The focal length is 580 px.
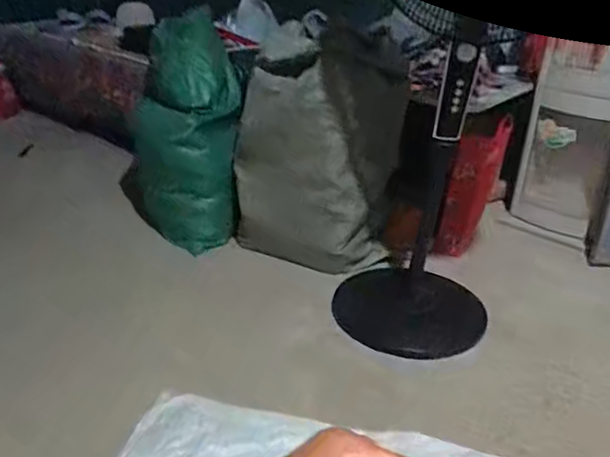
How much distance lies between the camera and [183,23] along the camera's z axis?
5.437 ft

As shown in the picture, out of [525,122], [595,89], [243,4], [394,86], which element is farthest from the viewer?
[243,4]

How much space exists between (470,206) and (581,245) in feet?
1.592

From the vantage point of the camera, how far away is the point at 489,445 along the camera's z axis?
46.77 inches

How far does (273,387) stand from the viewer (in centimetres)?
123.4

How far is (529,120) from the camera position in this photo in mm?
1978

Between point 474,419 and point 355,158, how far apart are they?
2.304 ft

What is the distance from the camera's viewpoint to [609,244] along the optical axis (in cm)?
176.4

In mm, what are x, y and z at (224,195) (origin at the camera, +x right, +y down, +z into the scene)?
(-284, -115, 2041)

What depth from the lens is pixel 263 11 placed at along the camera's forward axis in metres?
2.739

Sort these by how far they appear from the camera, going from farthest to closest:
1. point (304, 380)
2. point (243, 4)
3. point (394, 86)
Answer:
point (243, 4) → point (394, 86) → point (304, 380)

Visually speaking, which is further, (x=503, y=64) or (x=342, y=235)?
(x=503, y=64)

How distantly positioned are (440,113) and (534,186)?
3.201ft

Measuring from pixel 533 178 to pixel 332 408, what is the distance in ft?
4.078

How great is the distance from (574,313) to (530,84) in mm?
806

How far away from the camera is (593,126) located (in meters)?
1.857

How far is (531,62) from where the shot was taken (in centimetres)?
189.7

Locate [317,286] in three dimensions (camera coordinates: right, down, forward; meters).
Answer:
(0.032, 0.153, 1.520)

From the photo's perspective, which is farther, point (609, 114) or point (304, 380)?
point (609, 114)

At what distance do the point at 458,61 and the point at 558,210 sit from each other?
1.069m

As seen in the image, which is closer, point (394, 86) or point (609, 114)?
point (394, 86)

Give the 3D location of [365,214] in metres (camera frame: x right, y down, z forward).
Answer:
(0.173, -0.039, 1.651)

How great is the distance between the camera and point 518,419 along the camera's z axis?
4.022 feet
